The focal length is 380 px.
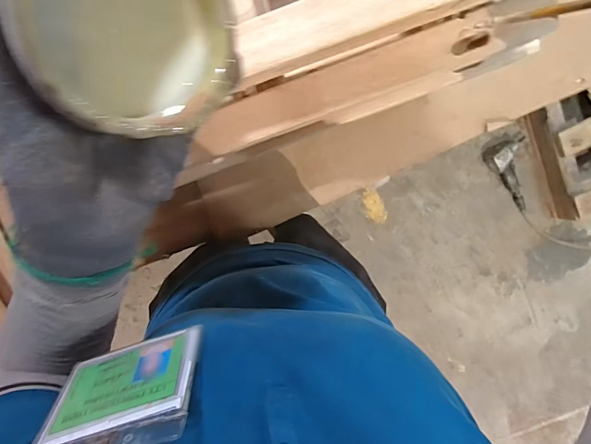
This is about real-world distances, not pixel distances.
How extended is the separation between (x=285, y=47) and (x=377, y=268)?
1221mm

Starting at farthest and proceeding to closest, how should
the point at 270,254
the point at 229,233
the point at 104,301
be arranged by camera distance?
the point at 229,233 > the point at 270,254 > the point at 104,301

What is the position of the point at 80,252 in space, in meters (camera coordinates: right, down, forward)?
(-0.110, 0.016, 0.185)

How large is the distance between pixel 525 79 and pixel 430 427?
0.612 metres

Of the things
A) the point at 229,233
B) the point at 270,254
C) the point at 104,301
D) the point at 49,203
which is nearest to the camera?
the point at 49,203

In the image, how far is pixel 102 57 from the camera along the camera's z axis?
16.1cm

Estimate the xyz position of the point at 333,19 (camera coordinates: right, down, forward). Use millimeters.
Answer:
(22, -123, 246)

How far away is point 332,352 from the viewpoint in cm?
24.9

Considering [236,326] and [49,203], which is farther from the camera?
[236,326]

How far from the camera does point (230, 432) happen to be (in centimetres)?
20.1

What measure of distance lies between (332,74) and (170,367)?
0.231 meters

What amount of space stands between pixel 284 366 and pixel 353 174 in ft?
1.472

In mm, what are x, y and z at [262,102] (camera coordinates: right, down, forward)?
(-26, -86, 285)

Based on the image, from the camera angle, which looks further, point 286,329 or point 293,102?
point 293,102

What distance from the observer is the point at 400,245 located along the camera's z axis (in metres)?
1.397

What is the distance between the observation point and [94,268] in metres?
0.196

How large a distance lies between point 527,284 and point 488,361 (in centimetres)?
32.2

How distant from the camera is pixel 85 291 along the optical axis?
0.700ft

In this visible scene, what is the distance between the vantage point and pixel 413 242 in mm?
1398

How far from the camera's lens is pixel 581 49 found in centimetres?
63.7

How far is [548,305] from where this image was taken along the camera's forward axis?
1.489m

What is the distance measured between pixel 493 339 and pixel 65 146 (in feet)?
5.297

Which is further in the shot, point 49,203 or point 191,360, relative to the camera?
point 191,360
